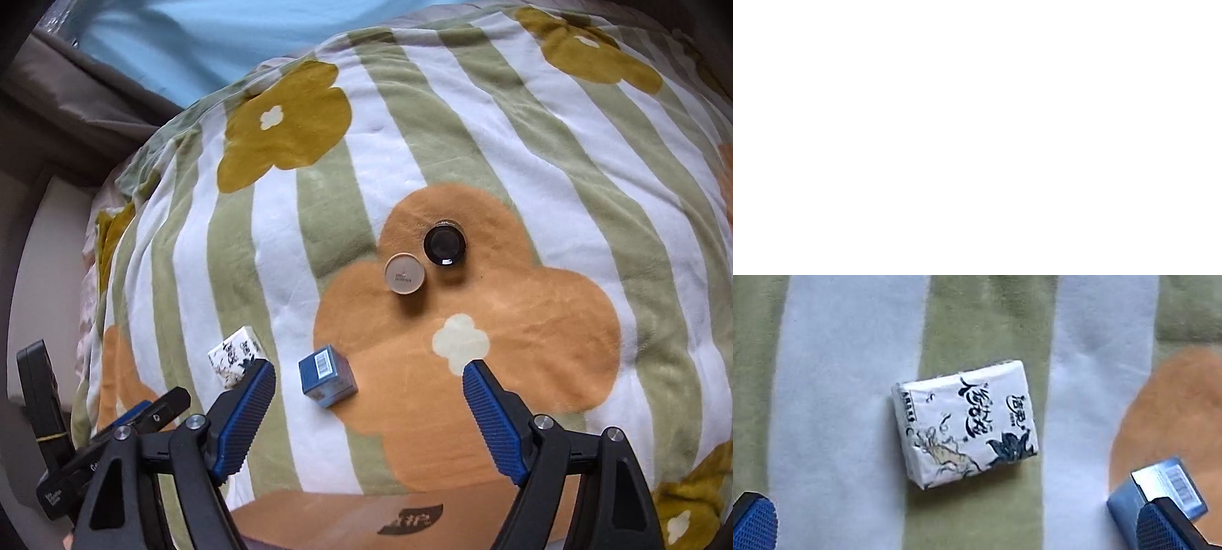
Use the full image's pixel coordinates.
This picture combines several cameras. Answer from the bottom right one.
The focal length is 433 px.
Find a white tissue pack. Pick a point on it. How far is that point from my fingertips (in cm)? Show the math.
Where the fingertips would meet: at (954, 489), depth ≈ 13.1 cm
White tissue pack: at (964, 422), depth ≈ 19.9 cm
Ahead = object depth - fingertip depth = 19.9 - 13.1 = 6.8 cm
Right of the fingertips ≈ 0.5 cm
Down from the fingertips ≈ -1.4 cm
Total distance = √(ahead² + right² + down²) = √(6.8² + 0.5² + (-1.4)²) = 7.0 cm
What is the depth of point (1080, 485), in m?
0.218
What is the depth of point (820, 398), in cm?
19.8
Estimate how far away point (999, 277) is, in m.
0.221
